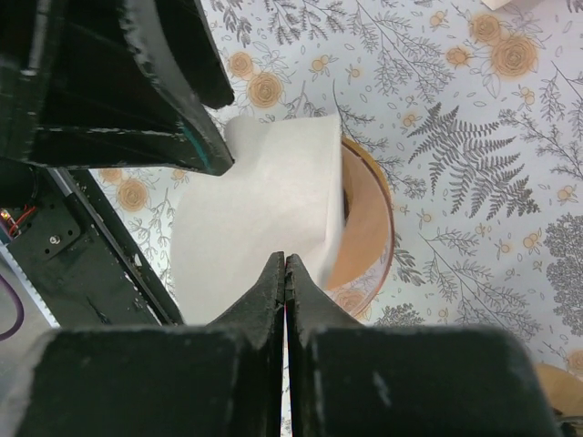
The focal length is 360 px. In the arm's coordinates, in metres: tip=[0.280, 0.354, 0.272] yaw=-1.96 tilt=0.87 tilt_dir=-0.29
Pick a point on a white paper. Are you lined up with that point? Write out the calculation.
White paper: at (276, 202)
Where the gripper would land if lowered vertically: (314, 231)
Gap right in the image ≈ -0.006 m
Gap up in the image ≈ 0.026 m
Image right, in the arm's axes = (cos(yaw), sin(yaw)) = (cos(-1.96), sin(-1.96)) = (-0.379, -0.925)
Image up, in the arm's axes = (-sin(yaw), cos(yaw)) = (0.925, -0.379)
Move = gap right * image right + gap up * image up = -0.006 * (-0.379, -0.925) + 0.026 * (0.925, -0.379) = (0.026, -0.004) m
New position = tip + move = (0.280, 0.354) + (0.026, -0.004) = (0.306, 0.350) m
Distance to move = sqrt(0.026^2 + (-0.004)^2) = 0.026 m
Lined up (within 0.02 m)? 0.026 >= 0.02, so no
